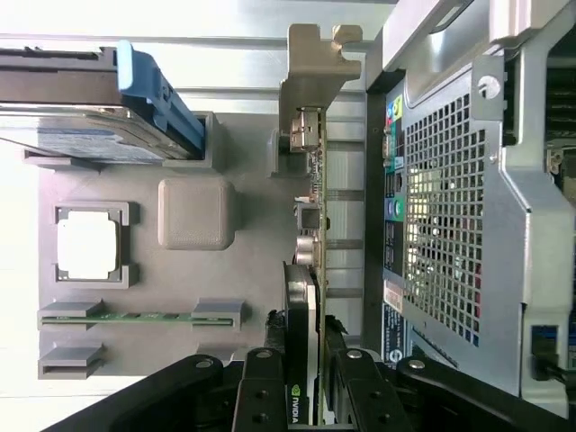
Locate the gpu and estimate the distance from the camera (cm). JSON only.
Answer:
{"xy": [305, 288], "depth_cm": 13.9}

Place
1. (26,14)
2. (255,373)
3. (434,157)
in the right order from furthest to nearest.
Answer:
(26,14) > (434,157) > (255,373)

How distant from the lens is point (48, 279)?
273 millimetres

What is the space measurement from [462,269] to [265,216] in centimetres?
15.5

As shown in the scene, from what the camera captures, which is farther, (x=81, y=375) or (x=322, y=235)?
(x=81, y=375)

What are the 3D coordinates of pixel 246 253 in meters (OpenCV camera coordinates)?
(-0.032, 0.026, 0.280)

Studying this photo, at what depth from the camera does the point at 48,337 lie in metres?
0.27

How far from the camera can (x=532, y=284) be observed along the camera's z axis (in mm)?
121

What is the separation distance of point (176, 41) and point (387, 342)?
288 millimetres

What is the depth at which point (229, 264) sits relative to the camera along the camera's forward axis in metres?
0.28

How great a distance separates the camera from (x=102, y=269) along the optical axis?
26.0cm

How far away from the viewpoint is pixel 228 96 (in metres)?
0.28

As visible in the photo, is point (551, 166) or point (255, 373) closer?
point (255, 373)

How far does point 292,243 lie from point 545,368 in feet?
0.60

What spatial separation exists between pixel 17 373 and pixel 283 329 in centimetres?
27.2

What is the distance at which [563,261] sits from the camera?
0.12 m

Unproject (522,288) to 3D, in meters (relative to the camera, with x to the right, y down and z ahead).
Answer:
(0.082, 0.024, 0.122)

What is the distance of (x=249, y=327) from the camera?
28.2cm
